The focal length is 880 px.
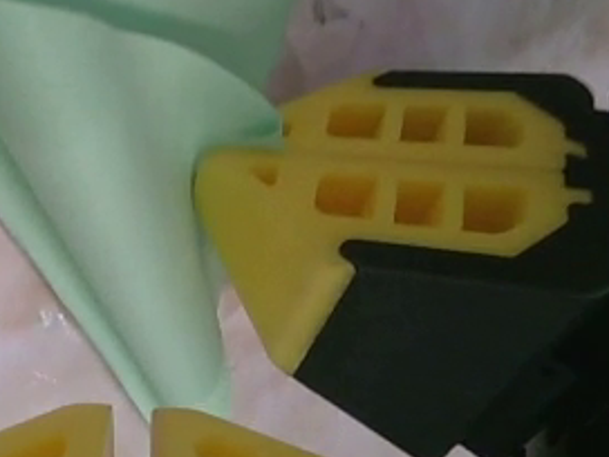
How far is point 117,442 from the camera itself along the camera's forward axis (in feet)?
0.601

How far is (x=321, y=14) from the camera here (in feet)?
0.620

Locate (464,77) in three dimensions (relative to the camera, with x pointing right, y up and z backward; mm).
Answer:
(29, 28, -167)

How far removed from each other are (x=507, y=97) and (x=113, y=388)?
92 millimetres

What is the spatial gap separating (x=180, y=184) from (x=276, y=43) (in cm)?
4.2

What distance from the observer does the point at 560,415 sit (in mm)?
164

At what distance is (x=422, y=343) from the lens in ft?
0.481

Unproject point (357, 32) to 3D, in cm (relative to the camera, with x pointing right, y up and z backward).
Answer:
(1.2, 4.4, -20.2)

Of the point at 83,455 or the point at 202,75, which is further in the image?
the point at 202,75

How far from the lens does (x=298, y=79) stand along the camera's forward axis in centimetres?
19.0

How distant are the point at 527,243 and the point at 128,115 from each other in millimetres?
62

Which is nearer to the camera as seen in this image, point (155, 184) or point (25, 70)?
point (25, 70)

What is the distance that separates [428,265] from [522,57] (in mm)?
154

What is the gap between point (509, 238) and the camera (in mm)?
140

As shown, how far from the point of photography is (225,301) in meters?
0.196

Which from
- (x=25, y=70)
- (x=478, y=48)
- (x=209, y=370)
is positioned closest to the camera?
(x=25, y=70)

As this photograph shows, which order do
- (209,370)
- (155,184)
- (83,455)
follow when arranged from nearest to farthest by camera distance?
1. (83,455)
2. (155,184)
3. (209,370)

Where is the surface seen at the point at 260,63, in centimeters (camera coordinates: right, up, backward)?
(-0.9, 3.3, -17.8)

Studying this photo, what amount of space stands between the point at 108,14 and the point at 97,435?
0.083 m

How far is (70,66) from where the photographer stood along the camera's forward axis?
0.395 ft

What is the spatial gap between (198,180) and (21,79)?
4.7 centimetres

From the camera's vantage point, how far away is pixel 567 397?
0.160 m

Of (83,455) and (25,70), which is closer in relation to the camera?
(83,455)
